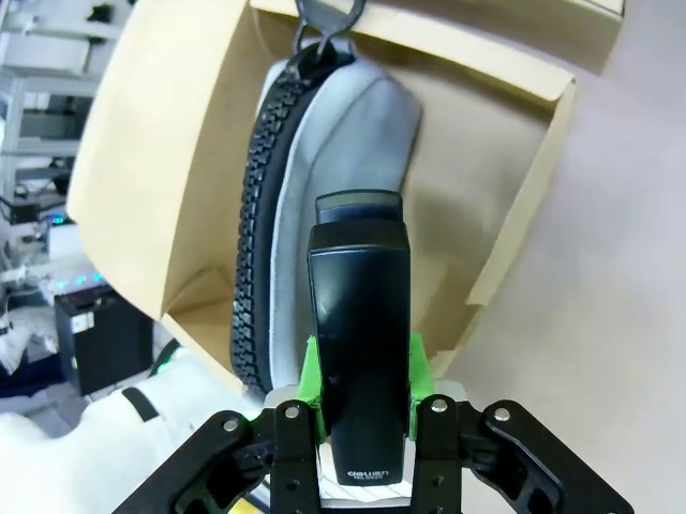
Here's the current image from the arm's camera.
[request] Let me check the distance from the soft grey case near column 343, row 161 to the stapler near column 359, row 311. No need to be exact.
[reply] Looks like 0.12 m.
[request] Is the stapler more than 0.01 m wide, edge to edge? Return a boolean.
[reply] True
